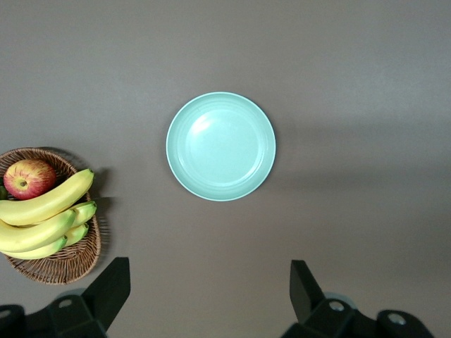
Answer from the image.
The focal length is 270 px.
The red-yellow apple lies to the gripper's left.
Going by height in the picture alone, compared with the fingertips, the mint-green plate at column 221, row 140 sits higher.
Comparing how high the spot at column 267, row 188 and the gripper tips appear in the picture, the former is higher.
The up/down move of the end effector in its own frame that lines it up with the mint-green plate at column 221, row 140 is 9 cm up.
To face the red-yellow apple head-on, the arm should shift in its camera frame up.
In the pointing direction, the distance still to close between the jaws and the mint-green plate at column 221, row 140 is 35 cm.
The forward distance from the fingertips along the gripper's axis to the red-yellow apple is 30 cm.
